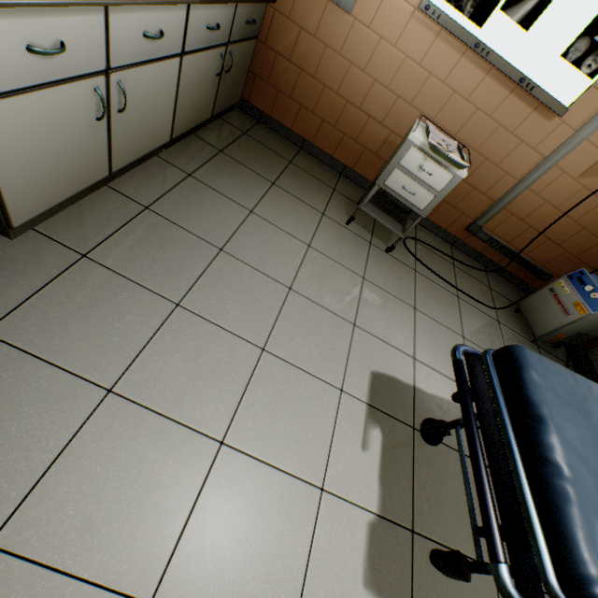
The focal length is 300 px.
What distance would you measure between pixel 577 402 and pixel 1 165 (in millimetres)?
2311

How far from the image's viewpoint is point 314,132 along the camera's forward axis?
304 cm

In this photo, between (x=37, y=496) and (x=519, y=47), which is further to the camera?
(x=519, y=47)

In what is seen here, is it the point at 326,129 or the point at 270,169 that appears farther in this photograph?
the point at 326,129

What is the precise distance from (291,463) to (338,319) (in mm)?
935

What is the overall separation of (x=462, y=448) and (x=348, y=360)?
2.34 feet

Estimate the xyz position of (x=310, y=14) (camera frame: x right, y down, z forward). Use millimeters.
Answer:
(95, -2321, 2439)

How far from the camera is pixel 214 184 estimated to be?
7.27 feet

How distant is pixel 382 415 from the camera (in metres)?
1.71

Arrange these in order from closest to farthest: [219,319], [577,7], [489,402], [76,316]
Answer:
1. [489,402]
2. [76,316]
3. [219,319]
4. [577,7]

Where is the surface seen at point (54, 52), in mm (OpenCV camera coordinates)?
(-835, -841, 1021)

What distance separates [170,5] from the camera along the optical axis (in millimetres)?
1366

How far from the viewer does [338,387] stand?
1688mm

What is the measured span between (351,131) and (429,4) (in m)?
1.01

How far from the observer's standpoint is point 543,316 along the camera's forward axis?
9.30 feet

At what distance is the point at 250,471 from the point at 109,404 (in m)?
0.63

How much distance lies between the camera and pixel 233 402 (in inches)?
54.7

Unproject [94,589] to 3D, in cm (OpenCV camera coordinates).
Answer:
(-62, 88, 90)

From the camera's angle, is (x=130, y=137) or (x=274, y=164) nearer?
(x=130, y=137)

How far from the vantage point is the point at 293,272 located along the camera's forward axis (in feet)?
6.75

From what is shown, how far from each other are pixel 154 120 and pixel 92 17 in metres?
0.70

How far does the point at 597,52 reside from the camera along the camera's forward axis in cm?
210

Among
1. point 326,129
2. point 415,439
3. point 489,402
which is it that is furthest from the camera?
point 326,129
